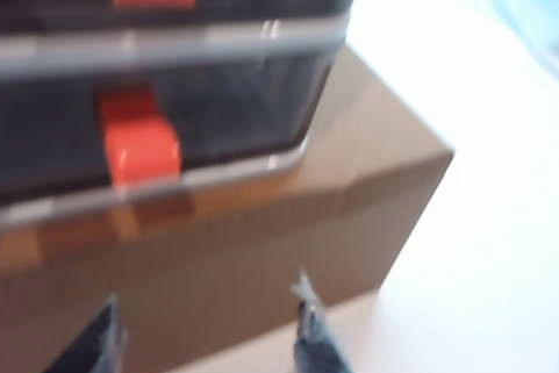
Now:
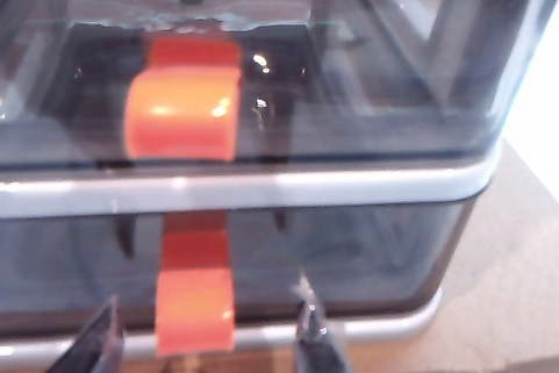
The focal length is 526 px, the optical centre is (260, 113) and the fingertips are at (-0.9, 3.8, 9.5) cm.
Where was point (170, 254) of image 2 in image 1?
[112, 112]
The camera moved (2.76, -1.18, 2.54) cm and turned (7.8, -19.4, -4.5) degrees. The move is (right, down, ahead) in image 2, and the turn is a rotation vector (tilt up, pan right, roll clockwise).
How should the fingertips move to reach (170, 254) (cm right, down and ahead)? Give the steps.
In image 1: (112, 112)
Lens distortion: small
With the camera's turn undone = (112, 112) rotated by (-7.8, 19.4, 4.5) degrees = (291, 179)
Shift in x = 291 - 170 = 121 px
Pixels from centre = 291 - 260 = 31 px
Depth = (focal length × move right - pixels from centre × move ahead) / shift = (526 × 2.76 - 31 × 2.54) / 121 = (1451.76 - 78.74) / 121 = 1373.02 / 121 = 11.3 cm
Right of the camera = (x - centre x) × depth / focal length = (170 - 260) × 11.3 / 526 = -1.9 cm
Down from the camera = (y - centre y) × depth / focal length = (254 - 113) × 11.3 / 526 = 3.0 cm
From the fingertips = (right, down, depth) - fingertips = (-1.9, 3.0, 11.3) - (-0.9, 3.8, 9.5) = (-1.0, -0.8, 1.8) cm
Between the fingers? no
